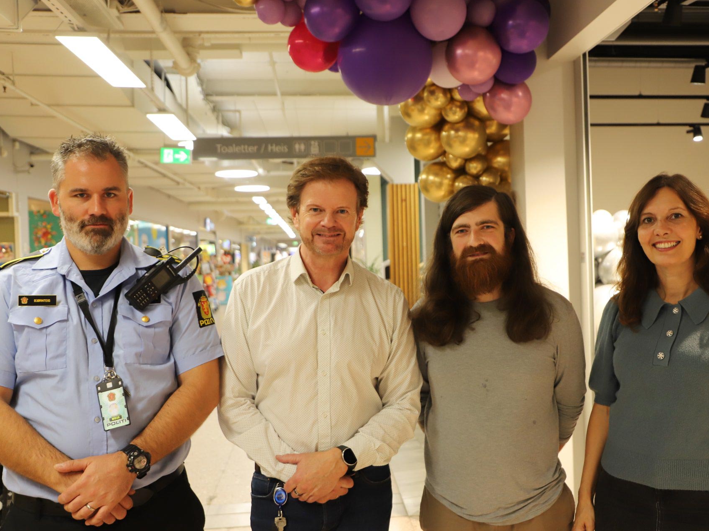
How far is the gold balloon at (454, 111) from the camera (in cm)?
344.1
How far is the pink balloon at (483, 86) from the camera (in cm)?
303.5
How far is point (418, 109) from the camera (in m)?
3.535
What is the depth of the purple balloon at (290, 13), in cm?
292.2
